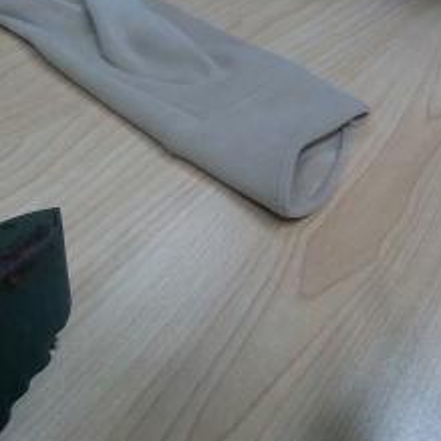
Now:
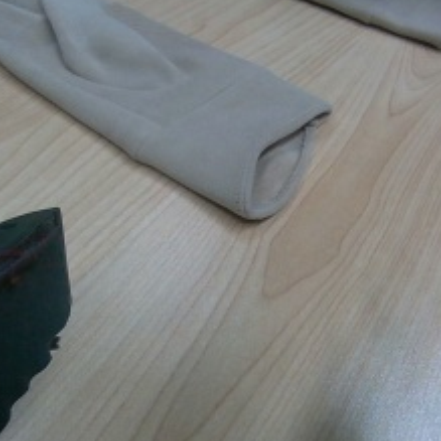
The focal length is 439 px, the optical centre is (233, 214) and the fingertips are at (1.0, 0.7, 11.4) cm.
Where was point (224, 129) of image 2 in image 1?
[262, 126]
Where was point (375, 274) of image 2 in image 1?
[414, 279]
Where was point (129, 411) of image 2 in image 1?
[165, 406]
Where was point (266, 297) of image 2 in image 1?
[303, 296]
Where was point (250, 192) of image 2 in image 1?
[289, 190]
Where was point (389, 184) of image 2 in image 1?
[428, 188]
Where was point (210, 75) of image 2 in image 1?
[248, 71]
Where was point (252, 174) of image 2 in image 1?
[291, 172]
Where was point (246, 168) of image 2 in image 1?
[285, 166]
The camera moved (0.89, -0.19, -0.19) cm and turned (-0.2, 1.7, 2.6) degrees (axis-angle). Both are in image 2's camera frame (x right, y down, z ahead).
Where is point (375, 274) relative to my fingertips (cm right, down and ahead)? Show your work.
Same point in image 1: (414, 279)
Lens distortion: small
With the camera's turn undone = (414, 279) rotated by (0.2, -1.7, -2.6) degrees = (402, 269)
Shift in x = 402 - 375 = 27 px
Pixels from centre = 402 - 233 = 169 px
Depth = (focal length · move right - pixels from centre · move ahead) / shift = (439 · 0.89 - 169 · (-0.19)) / 27 = (390.71 - (-32.11)) / 27 = 422.82 / 27 = 15.7 cm
Right of the camera = (x - centre x) · depth / focal length = (375 - 233) · 15.7 / 439 = 5.1 cm
Down from the camera = (y - centre y) · depth / focal length = (274 - 214) · 15.7 / 439 = 2.1 cm
From the fingertips = (right, down, depth) - fingertips = (5.1, 2.1, 15.7) - (1.0, 0.7, 11.4) = (4.1, 1.4, 4.3) cm
Between the fingers? no
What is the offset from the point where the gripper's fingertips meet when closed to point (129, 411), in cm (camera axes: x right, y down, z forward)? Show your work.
Same point in image 1: (165, 406)
Lens distortion: small
With the camera's turn undone = (165, 406) rotated by (0.2, -1.7, -2.6) degrees = (161, 408)
Shift in x = 161 - 129 = 32 px
Pixels from centre = 161 - 233 = -72 px
Depth = (focal length · move right - pixels from centre · move ahead) / shift = (439 · 0.89 - (-72) · (-0.19)) / 32 = (390.71 - 13.68) / 32 = 377.03 / 32 = 11.8 cm
Right of the camera = (x - centre x) · depth / focal length = (129 - 233) · 11.8 / 439 = -2.8 cm
Down from the camera = (y - centre y) · depth / focal length = (411 - 214) · 11.8 / 439 = 5.3 cm
From the fingertips = (right, down, depth) - fingertips = (-2.8, 5.3, 11.8) - (1.0, 0.7, 11.4) = (-3.8, 4.6, 0.4) cm
Between the fingers? no
